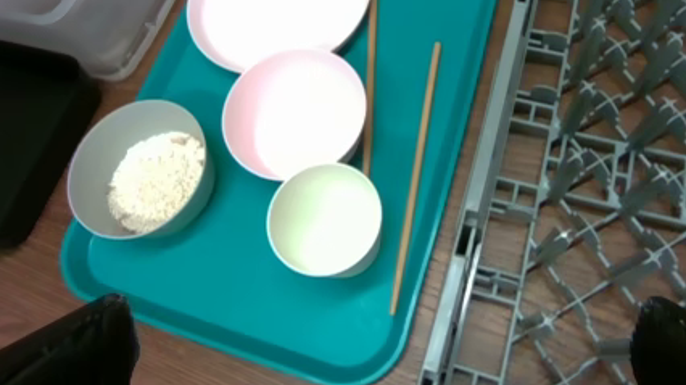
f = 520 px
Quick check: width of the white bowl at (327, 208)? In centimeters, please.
7.6 centimetres

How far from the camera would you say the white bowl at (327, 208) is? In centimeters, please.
35.3 centimetres

